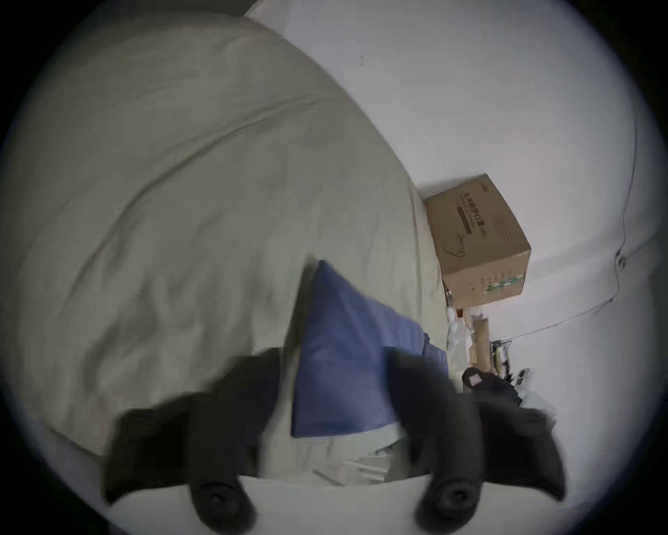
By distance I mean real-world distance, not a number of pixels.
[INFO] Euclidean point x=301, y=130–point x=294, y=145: 0.052 m.
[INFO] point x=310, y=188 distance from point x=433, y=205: 1.157 m.
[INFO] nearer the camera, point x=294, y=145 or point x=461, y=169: Point x=294, y=145.
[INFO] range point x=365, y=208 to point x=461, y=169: 1.064 m.
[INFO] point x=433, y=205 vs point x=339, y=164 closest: Point x=339, y=164.
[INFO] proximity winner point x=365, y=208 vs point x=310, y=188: Point x=310, y=188.
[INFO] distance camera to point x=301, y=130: 0.254 m.
